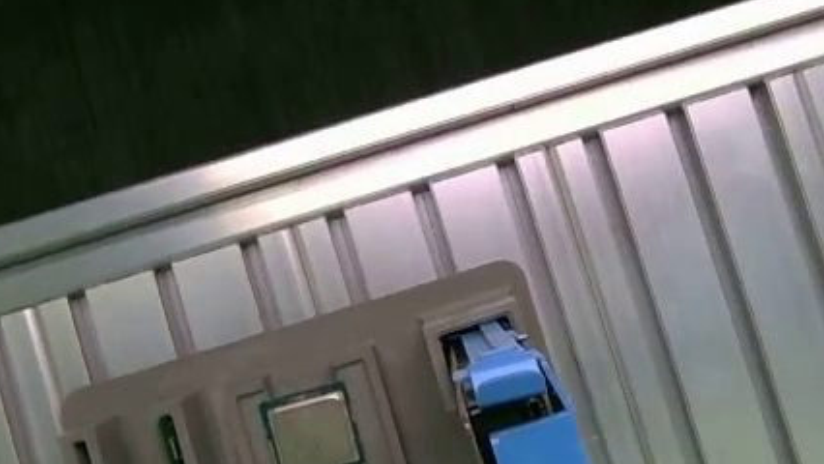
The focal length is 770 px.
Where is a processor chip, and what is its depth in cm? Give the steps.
Pixel: (308, 424)
Endpoints: (273, 446), (353, 426)
Apparent size = sqrt((353 - 273)**2 + (446 - 426)**2) = 82 px
Real size ~ 3.4 cm
Distance = focal length * real size / apparent size = 770 * 3.4 / 82 = 31.9 cm
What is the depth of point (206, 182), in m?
0.337
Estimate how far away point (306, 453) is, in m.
0.311
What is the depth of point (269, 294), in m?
0.336
